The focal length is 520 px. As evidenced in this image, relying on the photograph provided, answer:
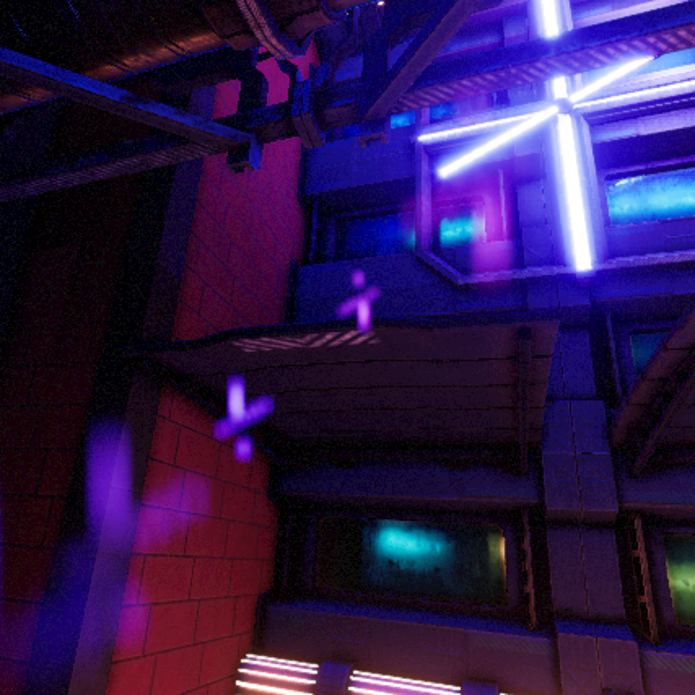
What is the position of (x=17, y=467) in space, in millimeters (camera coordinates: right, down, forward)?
(-3670, 1338, 5492)

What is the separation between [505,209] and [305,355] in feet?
21.2

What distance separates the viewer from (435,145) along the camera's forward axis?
9744 millimetres

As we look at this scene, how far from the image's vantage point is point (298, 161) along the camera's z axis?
35.9 ft

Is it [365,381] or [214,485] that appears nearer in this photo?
[365,381]

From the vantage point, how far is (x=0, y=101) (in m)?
4.21

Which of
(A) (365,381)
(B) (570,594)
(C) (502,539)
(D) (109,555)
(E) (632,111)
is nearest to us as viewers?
(D) (109,555)

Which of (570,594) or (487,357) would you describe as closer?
(487,357)

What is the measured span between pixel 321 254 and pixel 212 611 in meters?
6.85

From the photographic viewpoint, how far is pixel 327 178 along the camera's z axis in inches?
425

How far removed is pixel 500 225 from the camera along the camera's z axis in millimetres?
9663

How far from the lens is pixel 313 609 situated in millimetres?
7772

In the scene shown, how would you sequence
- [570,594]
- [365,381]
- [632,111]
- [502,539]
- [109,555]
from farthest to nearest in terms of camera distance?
[632,111], [502,539], [570,594], [365,381], [109,555]

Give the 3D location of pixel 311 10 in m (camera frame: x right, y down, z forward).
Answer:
(-0.25, -2.20, 3.42)

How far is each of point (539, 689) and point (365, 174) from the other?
8.89m

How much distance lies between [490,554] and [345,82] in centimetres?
1006

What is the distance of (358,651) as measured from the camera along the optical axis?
290 inches

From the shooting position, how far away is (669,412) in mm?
5279

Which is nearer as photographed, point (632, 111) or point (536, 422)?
point (536, 422)

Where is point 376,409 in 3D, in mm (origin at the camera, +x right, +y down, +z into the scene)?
(355, 810, 6810)

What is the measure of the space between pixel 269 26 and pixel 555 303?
6.36 metres

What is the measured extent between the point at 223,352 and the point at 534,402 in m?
3.61

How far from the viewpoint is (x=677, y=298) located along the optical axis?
8.06m
